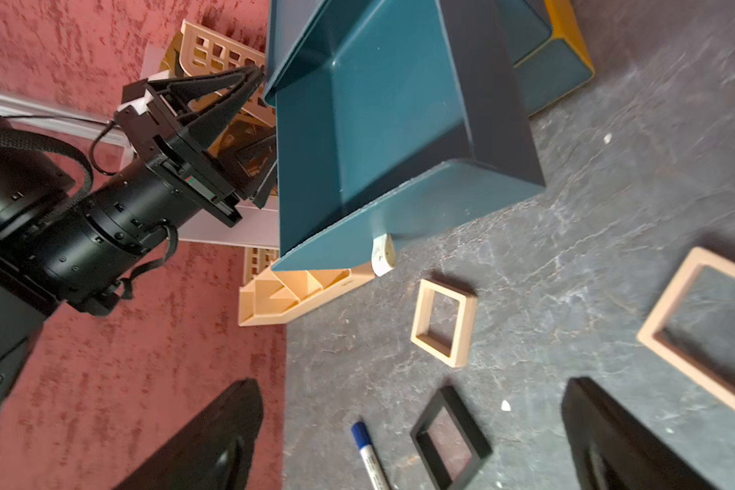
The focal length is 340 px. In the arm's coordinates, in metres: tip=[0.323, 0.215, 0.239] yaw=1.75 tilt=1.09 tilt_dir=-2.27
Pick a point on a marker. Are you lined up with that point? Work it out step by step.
Marker: at (360, 432)
Going straight down, the gripper lands at: (656, 351)
Error right in the picture ≈ -0.352 m
Error up in the picture ≈ -0.121 m
Picture right, in the arm's axes = (cos(yaw), sin(yaw)) = (cos(1.75), sin(1.75)) = (-0.178, 0.984)
Picture up, in the arm's axes = (-sin(yaw), cos(yaw)) = (-0.984, -0.178)
Move = error right × picture right + error up × picture up = -0.352 × (-0.178, 0.984) + (-0.121) × (-0.984, -0.178) = (0.182, -0.325) m
Target = tip + move = (0.323, 0.215) + (0.182, -0.325) = (0.505, -0.110) m
Distance to move = √(0.182² + (-0.325)²) = 0.372 m
Lined up (within 0.02 m)? 0.372 ≥ 0.02, so no
